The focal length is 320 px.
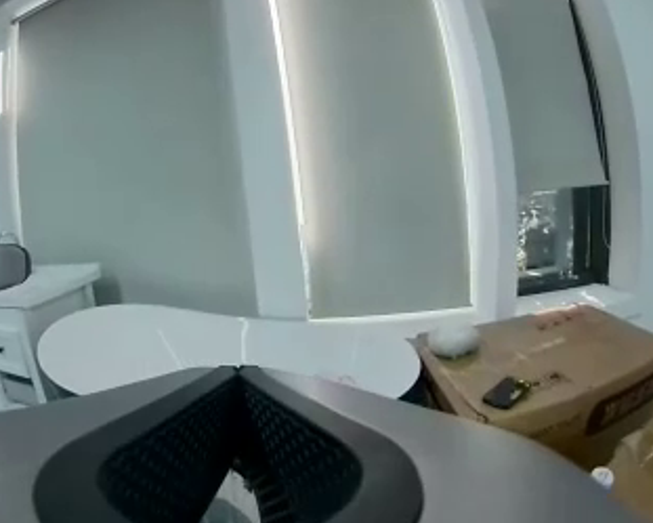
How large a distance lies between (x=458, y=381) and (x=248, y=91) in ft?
4.122

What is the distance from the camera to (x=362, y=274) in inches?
59.31

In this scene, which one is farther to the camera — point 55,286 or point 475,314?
point 475,314

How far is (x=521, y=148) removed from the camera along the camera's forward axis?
1392mm

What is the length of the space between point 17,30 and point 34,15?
17.3 centimetres

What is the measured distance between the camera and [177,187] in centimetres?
137.6

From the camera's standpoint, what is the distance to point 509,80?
4.311ft

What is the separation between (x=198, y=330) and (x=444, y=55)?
1.651 meters

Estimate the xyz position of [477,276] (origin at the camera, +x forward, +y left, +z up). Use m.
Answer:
(1.474, -0.692, -0.077)

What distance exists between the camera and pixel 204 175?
4.493 ft

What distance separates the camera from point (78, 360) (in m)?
0.852

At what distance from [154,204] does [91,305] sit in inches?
24.06

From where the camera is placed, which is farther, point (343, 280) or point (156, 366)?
point (343, 280)

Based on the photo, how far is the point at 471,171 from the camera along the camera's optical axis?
4.531ft

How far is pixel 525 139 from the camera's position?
4.541 ft

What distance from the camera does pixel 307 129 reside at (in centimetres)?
135.0

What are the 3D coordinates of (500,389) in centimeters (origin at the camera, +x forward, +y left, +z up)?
(79.0, -44.7, -32.5)

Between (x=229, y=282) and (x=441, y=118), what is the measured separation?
4.073ft

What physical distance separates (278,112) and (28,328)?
4.373ft

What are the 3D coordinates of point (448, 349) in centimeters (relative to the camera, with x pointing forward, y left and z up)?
(97.0, -36.7, -26.4)
